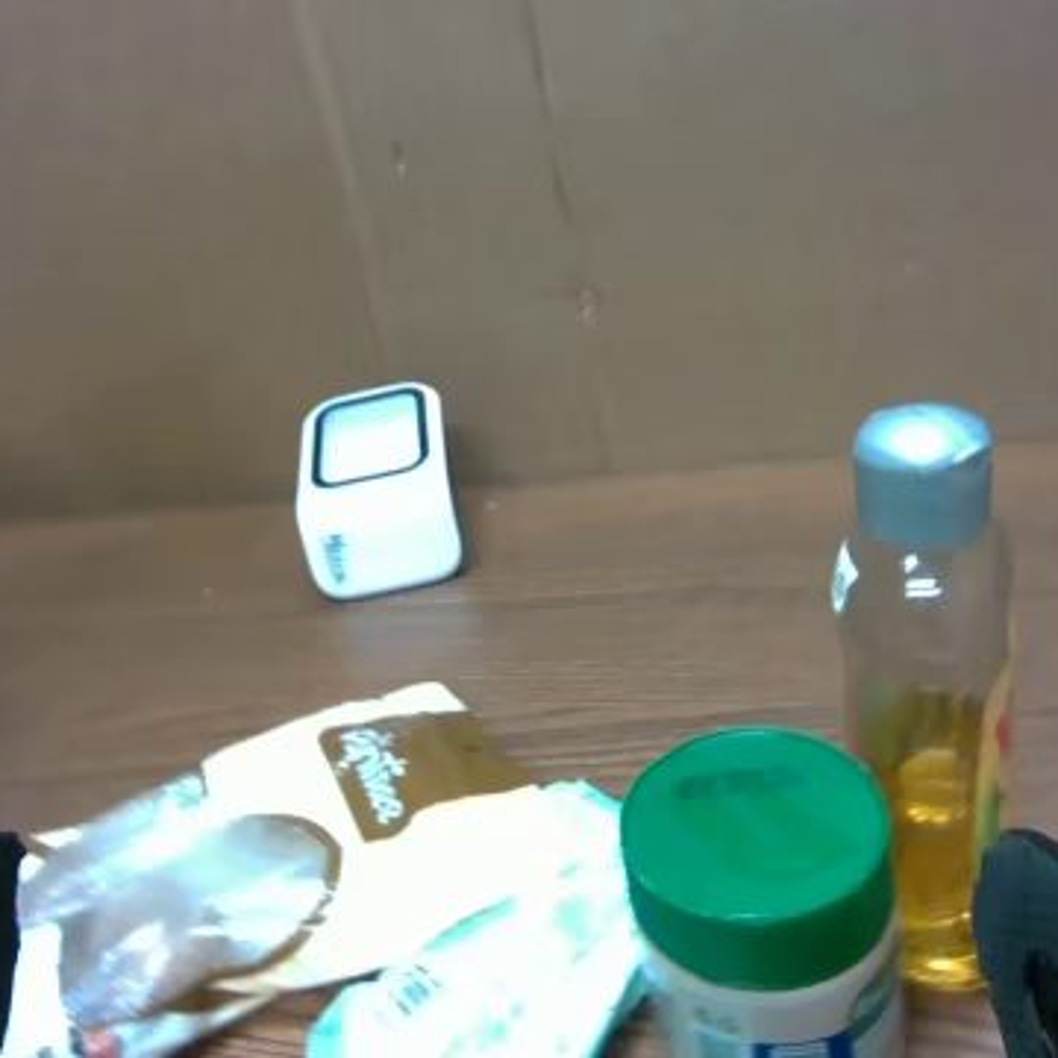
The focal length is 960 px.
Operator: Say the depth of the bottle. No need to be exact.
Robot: ~9 in.
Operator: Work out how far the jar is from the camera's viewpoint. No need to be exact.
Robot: ~9 in.
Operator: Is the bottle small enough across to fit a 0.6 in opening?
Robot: No.
